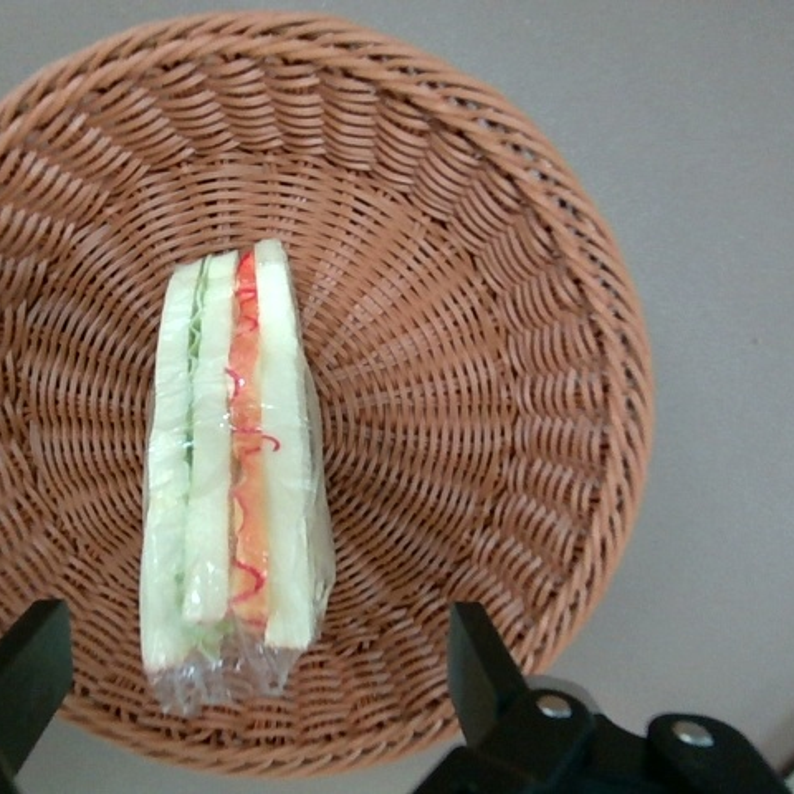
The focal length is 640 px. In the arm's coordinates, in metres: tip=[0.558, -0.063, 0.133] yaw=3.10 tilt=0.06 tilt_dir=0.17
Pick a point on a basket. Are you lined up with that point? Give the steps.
Basket: at (492, 331)
Going straight down, the gripper lands at: (271, 584)
Gap right in the image ≈ 0.081 m
Gap up in the image ≈ 0.062 m
Image right, in the arm's axes = (cos(yaw), sin(yaw)) = (cos(3.10), sin(3.10)) = (-0.999, 0.042)
Image up, in the arm's axes = (-sin(yaw), cos(yaw)) = (-0.042, -0.999)
Move = gap right × image right + gap up × image up = 0.081 × (-0.999, 0.042) + 0.062 × (-0.042, -0.999) = (-0.084, -0.059) m
Target = tip + move = (0.558, -0.063) + (-0.084, -0.059) = (0.474, -0.122) m
Distance to move = √((-0.084)² + (-0.059)²) = 0.103 m
Lined up (within 0.02 m)? 0.103 ≥ 0.02, so no
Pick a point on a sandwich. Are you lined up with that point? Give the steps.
Sandwich: at (227, 482)
Going straight down, the gripper lands at: (271, 584)
Gap right in the image ≈ -0.015 m
Gap up in the image ≈ 0.023 m
Image right, in the arm's axes = (cos(yaw), sin(yaw)) = (cos(3.10), sin(3.10)) = (-0.999, 0.042)
Image up, in the arm's axes = (-sin(yaw), cos(yaw)) = (-0.042, -0.999)
Move = gap right × image right + gap up × image up = -0.015 × (-0.999, 0.042) + 0.023 × (-0.042, -0.999) = (0.014, -0.024) m
Target = tip + move = (0.558, -0.063) + (0.014, -0.024) = (0.572, -0.087) m
Distance to move = √(0.014² + (-0.024)²) = 0.028 m
Lined up (within 0.02 m)? 0.028 ≥ 0.02, so no
